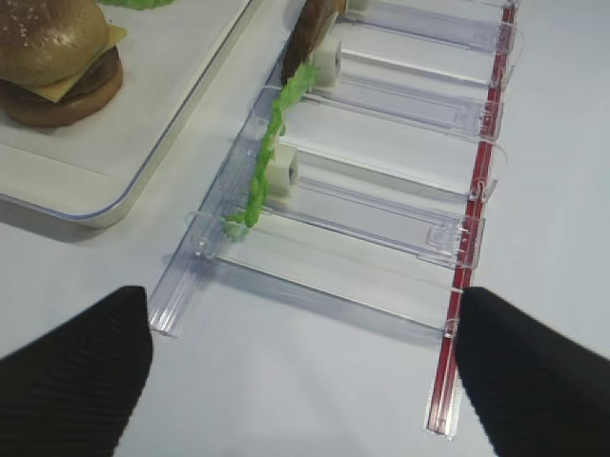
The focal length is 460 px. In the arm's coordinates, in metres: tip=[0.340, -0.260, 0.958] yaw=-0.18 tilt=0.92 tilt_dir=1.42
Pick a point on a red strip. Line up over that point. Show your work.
Red strip: pixel (441, 405)
Where the gripper would land: (313, 408)
Error right in the picture ≈ 0.071 m
Error up in the picture ≈ 0.002 m
Picture right, in the arm's axes = (cos(yaw), sin(yaw)) = (cos(-0.18), sin(-0.18)) = (0.984, -0.179)
Picture up, in the arm's axes = (-sin(yaw), cos(yaw)) = (0.179, 0.984)
Move = error right × picture right + error up × picture up = 0.071 × (0.984, -0.179) + 0.002 × (0.179, 0.984) = (0.070, -0.011) m
New position = tip + move = (0.340, -0.260) + (0.070, -0.011) = (0.410, -0.271) m
Length of the move = √(0.070² + (-0.011)²) = 0.071 m
Lined up already (within 0.02 m)? 0.071 ≥ 0.02, so no
